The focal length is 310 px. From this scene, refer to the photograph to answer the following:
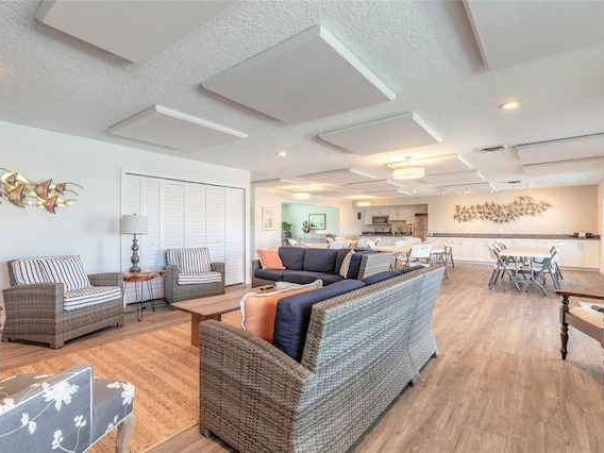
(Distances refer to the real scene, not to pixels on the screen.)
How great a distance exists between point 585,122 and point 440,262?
230 inches

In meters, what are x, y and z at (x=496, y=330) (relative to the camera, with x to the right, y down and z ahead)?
(2.26, 1.21, 3.62)

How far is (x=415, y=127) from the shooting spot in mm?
3311

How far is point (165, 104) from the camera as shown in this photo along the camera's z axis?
9.65 ft

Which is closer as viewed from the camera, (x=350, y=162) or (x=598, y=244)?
(x=350, y=162)

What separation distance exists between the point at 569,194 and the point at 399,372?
9895 millimetres

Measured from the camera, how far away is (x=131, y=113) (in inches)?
126

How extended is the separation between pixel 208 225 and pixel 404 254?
4666mm

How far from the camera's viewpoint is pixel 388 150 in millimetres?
4223

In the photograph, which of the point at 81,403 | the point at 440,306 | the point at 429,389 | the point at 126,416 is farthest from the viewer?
the point at 440,306

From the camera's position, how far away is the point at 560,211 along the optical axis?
29.6 ft

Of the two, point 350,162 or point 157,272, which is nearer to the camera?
point 157,272

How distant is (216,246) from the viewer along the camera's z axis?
5.89 metres

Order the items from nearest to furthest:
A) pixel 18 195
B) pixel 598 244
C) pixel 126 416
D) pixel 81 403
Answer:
1. pixel 81 403
2. pixel 126 416
3. pixel 18 195
4. pixel 598 244

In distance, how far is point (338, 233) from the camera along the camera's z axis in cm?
1255

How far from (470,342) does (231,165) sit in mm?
4662

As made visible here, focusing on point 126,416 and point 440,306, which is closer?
point 126,416

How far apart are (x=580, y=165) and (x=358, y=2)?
5.84 m

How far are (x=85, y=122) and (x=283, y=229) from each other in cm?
882

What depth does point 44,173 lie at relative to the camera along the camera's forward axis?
3822 mm

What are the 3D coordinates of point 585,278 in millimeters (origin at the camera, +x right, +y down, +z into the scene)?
(6489, 1181, 7127)

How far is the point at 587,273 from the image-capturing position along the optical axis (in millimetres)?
7754

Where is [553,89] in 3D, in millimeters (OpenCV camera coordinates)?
(2061, -1120, 2550)
